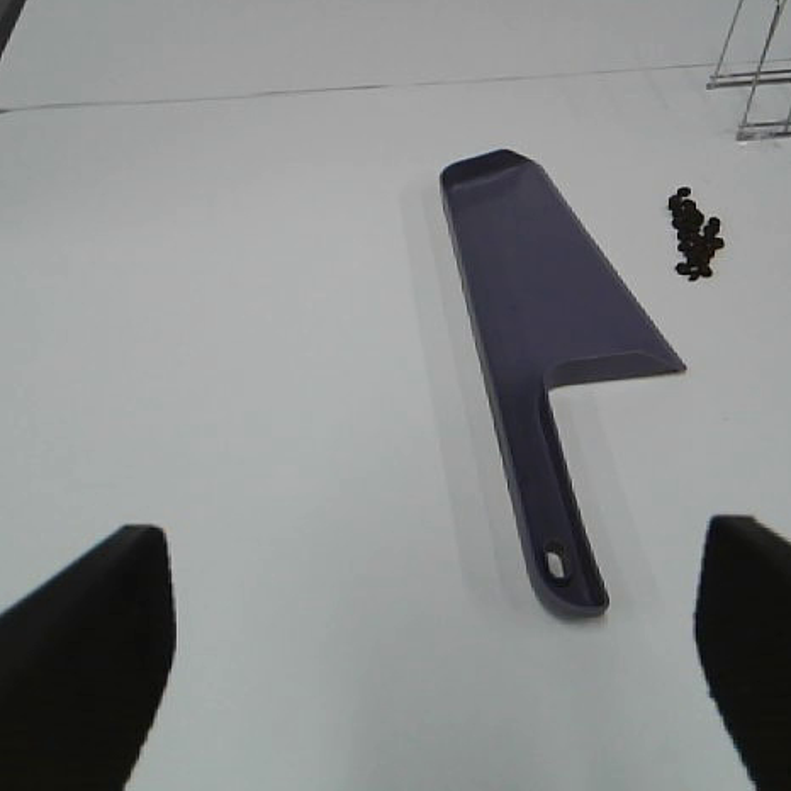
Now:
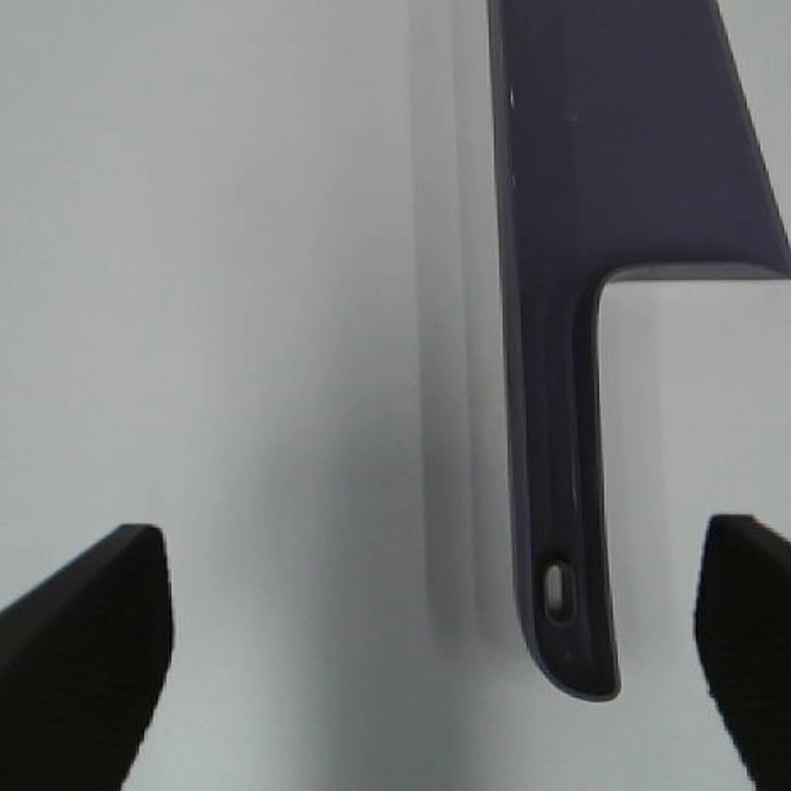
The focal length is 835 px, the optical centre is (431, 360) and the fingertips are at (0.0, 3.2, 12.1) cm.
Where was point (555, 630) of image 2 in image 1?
[559, 588]
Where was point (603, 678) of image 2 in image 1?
[596, 602]
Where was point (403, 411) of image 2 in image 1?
[430, 470]
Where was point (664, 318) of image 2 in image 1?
[601, 404]
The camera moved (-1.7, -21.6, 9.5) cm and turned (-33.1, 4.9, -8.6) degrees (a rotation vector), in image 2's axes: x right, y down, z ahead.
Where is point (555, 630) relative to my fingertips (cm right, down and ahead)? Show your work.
Match in image 1: (559, 588)
Lens distortion: small
Without the rotation = (559, 588) rotated by (33.1, -4.9, 8.6) degrees = (487, 105)
Shift in y = 105 - 630 = -525 px
Pixels from centre = 105 - 360 = -255 px
Depth = (focal length · move down - pixels from centre · move ahead) / shift = (835 · (-21.6) - (-255) · 9.5) / (-525) = (-18036 - (-2422.5)) / (-525) = -15613.5 / (-525) = 29.7 cm
Right of the camera = (x - centre x) · depth / focal length = (555 - 431) · 29.7 / 835 = 4.4 cm
Down from the camera = (y - centre y) · depth / focal length = (630 - 360) · 29.7 / 835 = 9.6 cm
Offset = (right, down, depth) - fingertips = (4.4, 9.6, 29.7) - (0.0, 3.2, 12.1) = (4.4, 6.4, 17.6) cm
Is that point where the fingertips would close? no
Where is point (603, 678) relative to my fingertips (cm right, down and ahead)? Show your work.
Match in image 1: (596, 602)
Lens distortion: small
Without the rotation = (596, 602) rotated by (33.1, -4.9, 8.6) degrees = (520, 124)
Shift in y = 124 - 678 = -554 px
Pixels from centre = 124 - 360 = -236 px
Depth = (focal length · move down - pixels from centre · move ahead) / shift = (835 · (-21.6) - (-236) · 9.5) / (-554) = (-18036 - (-2242)) / (-554) = -15794 / (-554) = 28.5 cm
Right of the camera ≈ 5.8 cm
Down from the camera ≈ 10.7 cm
Offset = (right, down, depth) - fingertips = (5.8, 10.7, 28.5) - (0.0, 3.2, 12.1) = (5.8, 7.5, 16.4) cm
Is that point where the fingertips would close? no
